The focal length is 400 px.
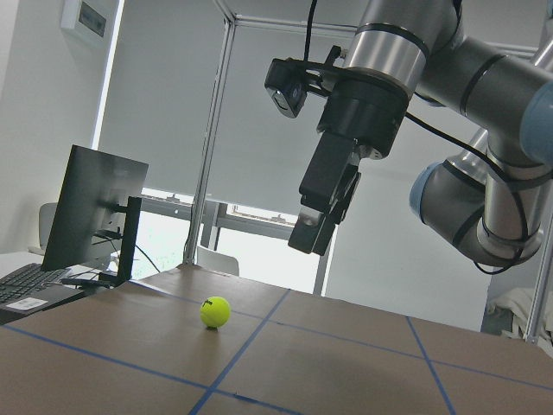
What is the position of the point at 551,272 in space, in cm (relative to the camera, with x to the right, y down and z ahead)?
(86.6, 20.0, 125.7)

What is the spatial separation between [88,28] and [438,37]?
8.777 ft

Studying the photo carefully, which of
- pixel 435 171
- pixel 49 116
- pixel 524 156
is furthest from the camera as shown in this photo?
pixel 49 116

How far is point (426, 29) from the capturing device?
35.8cm

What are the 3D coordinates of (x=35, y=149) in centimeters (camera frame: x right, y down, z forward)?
(-138.1, -34.4, 229.6)

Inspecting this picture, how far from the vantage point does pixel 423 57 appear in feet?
1.20

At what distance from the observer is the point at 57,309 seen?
0.83 m

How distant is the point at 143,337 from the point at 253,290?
0.54 m

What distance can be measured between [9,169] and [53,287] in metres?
1.42

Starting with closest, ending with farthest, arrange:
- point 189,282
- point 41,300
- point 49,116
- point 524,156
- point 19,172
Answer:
point 524,156
point 41,300
point 189,282
point 19,172
point 49,116

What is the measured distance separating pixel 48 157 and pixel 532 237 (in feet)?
8.42

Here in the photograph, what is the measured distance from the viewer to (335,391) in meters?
0.71

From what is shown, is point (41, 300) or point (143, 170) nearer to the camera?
point (41, 300)

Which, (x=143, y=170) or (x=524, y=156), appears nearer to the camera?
(x=524, y=156)

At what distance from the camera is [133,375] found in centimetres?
62.7

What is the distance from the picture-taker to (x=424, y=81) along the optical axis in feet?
1.44

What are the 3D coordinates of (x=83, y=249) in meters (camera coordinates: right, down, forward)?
(-0.528, 0.110, 1.096)

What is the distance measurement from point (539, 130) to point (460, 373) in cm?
74.0

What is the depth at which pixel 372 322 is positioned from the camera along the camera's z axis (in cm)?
118.7

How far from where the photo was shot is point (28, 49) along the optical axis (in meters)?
2.12

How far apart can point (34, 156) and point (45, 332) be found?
1930mm

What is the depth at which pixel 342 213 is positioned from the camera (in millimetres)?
428

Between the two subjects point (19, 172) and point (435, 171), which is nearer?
point (435, 171)
